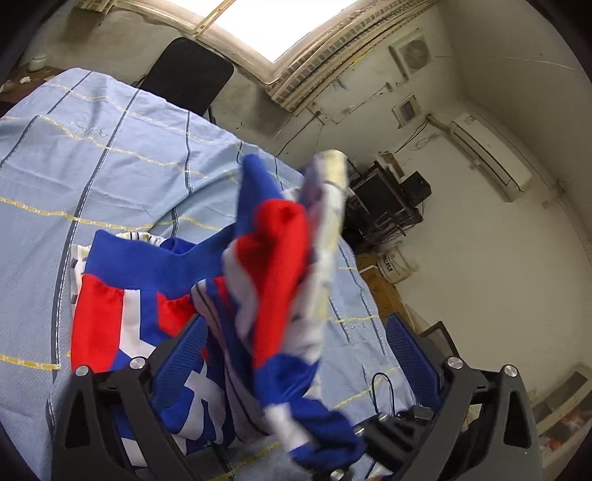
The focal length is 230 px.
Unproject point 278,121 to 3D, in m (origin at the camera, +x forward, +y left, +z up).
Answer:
(1.295, 0.117, 0.841)

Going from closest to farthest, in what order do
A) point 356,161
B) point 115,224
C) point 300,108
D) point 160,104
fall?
point 115,224 → point 160,104 → point 300,108 → point 356,161

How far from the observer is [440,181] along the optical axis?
4.951 feet

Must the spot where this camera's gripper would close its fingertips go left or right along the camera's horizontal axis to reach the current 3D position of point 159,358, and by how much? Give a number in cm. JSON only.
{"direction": "left", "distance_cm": 5.1}

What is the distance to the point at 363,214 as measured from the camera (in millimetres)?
1487

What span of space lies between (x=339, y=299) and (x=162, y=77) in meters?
1.26

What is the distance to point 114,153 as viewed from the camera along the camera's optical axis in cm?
23.4

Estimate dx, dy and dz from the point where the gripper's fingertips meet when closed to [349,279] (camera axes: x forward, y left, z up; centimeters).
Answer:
(45.0, -13.8, -3.8)

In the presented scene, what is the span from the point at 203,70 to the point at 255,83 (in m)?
0.32

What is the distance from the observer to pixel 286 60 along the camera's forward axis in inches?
38.24

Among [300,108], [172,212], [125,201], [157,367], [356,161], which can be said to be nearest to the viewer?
[157,367]

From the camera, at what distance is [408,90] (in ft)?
4.28

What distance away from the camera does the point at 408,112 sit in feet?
4.93

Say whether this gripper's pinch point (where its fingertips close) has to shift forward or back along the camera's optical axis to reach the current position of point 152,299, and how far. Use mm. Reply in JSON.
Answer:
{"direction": "forward", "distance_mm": 35}

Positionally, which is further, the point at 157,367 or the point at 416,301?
the point at 416,301

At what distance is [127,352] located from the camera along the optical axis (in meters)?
0.13

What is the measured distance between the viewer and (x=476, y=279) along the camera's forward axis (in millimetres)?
1217

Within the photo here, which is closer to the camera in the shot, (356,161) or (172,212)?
(172,212)

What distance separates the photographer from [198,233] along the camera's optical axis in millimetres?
293

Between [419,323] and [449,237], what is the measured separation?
2.191ft

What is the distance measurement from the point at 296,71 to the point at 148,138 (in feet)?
3.29

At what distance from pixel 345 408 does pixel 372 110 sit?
180.8cm

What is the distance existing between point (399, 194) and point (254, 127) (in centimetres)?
113.6

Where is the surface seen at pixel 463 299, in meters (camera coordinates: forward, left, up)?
(1.251, -1.159, -0.333)

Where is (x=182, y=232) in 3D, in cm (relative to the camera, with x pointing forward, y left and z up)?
(27.1, 14.9, 2.5)

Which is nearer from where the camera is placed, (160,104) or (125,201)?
(125,201)

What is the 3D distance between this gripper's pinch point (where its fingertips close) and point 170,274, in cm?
12.9
